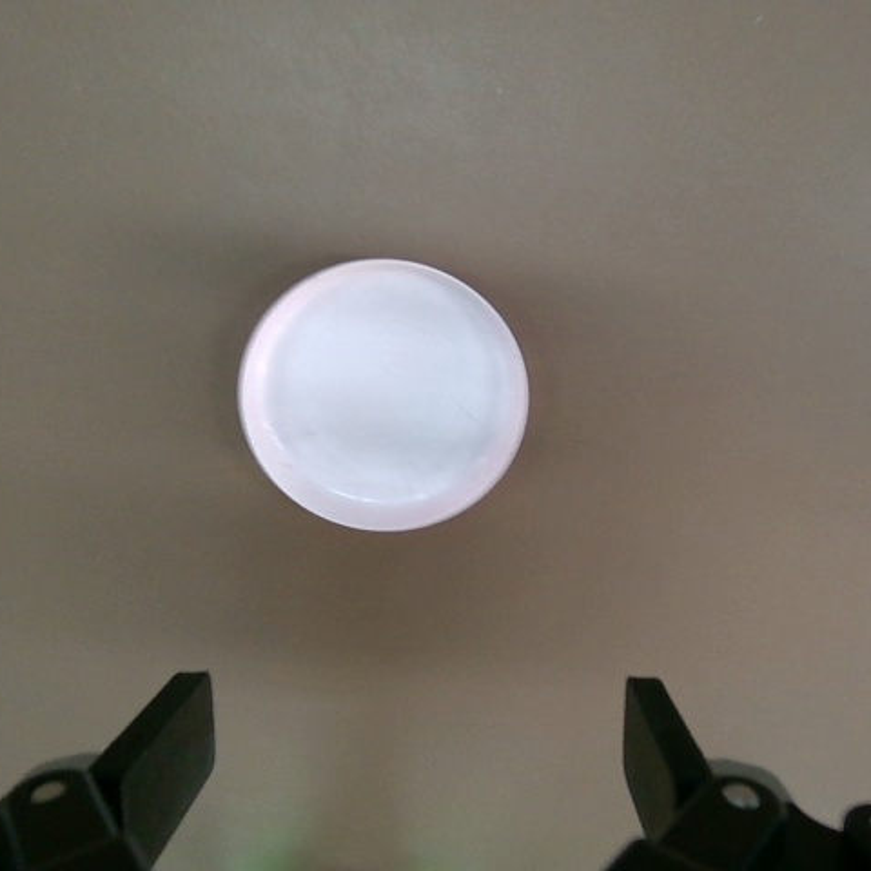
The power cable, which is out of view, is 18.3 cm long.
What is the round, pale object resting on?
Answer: It is resting on a plain brownish-grey surface.
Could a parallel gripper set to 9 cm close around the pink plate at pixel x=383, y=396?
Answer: No
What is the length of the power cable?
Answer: 18.3 cm
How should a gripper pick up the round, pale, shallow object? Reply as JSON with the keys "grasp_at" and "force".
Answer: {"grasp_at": "rim", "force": "gentle"}
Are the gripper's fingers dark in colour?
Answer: Yes, they are.
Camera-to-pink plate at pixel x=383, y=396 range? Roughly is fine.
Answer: Around 47 cm
